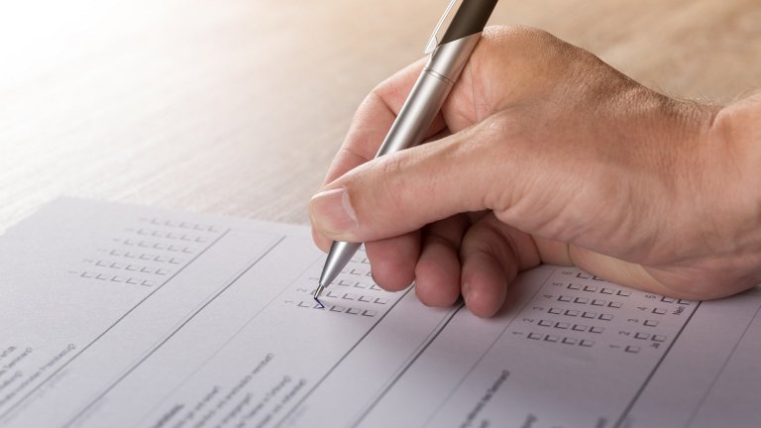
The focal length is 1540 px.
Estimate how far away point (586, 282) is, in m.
0.532
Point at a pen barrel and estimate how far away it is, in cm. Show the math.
Location: (428, 94)
Endpoints: (380, 156), (477, 33)
Span in pixels = √((477 - 380)² + (156 - 33)²) = 157 px
Real span ≈ 5.6 cm
Depth = focal length · real span / span in pixels = 1540 · 5.6 / 157 = 54.9 cm
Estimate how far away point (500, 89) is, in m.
0.530
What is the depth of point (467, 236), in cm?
55.6
